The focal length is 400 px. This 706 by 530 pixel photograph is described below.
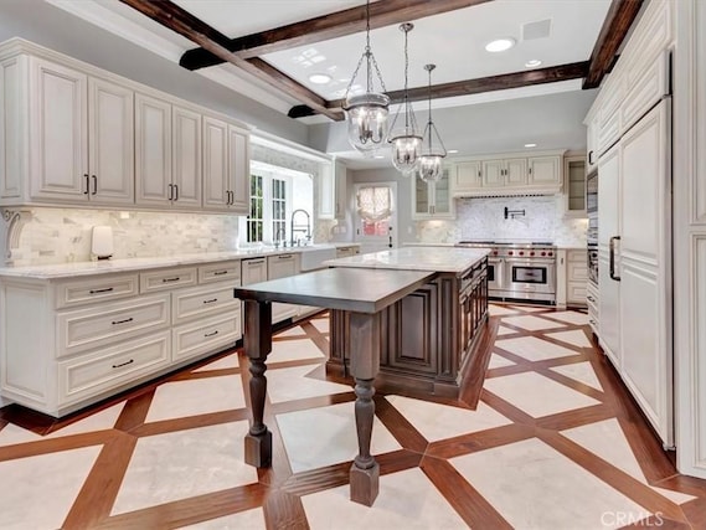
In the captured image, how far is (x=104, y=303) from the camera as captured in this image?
2.71 m

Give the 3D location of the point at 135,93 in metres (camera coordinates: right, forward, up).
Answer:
(-1.73, 3.18, 1.36)

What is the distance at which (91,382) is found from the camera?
8.58 ft

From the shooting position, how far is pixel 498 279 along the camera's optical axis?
636 cm

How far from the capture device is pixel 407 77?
4834mm

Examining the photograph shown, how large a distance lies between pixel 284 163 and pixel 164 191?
2.49 m

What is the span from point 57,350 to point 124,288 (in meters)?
0.56

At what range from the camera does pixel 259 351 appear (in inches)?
77.4

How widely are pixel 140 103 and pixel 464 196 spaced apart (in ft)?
16.4

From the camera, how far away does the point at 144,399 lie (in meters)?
2.81

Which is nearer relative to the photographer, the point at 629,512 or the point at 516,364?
the point at 629,512

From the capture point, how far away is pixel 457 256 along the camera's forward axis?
369cm

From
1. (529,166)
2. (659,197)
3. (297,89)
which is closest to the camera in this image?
(659,197)

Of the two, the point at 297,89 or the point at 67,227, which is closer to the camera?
the point at 67,227

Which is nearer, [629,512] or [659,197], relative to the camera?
[629,512]

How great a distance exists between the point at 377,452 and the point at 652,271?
1780 mm

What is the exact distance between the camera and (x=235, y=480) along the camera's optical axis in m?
1.87

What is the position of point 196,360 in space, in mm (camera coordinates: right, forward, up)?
(-1394, 3568, -852)

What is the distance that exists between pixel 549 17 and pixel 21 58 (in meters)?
3.99

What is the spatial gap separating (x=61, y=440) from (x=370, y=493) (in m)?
1.81

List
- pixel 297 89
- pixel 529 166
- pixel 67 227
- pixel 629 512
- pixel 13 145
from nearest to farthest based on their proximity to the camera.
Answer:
pixel 629 512, pixel 13 145, pixel 67 227, pixel 297 89, pixel 529 166

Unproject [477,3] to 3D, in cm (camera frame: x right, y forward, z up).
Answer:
(94, 300, 198)

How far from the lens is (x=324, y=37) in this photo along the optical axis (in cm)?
356
